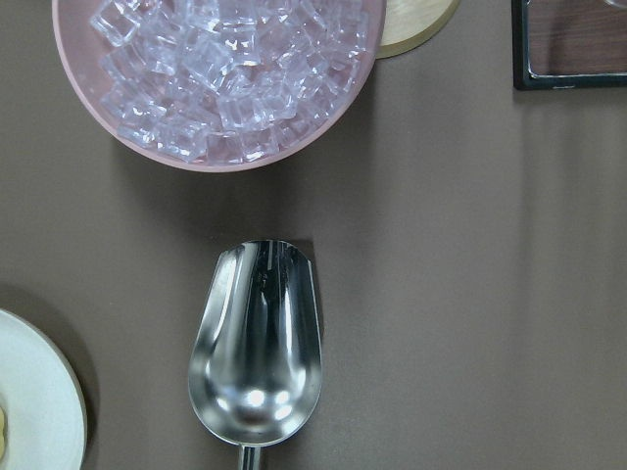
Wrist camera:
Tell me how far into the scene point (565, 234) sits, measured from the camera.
~35.0 centimetres.

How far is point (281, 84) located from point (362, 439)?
~27.7 centimetres.

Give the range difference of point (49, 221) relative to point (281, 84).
~7.8 centimetres.

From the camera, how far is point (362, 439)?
~36.3 centimetres.

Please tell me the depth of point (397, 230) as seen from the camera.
~35.6 centimetres.

